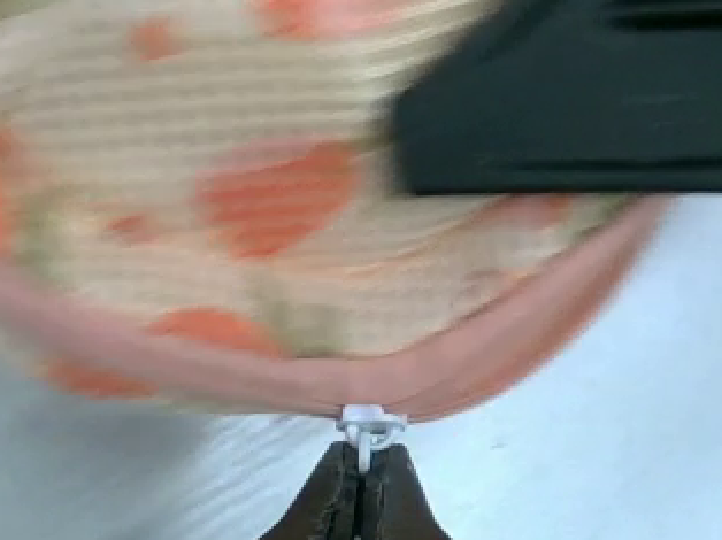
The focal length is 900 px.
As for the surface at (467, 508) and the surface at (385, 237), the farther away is the surface at (467, 508).
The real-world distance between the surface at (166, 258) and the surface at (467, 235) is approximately 0.043m.
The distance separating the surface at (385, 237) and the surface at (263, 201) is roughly 0.018m.
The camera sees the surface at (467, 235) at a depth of 0.128m.
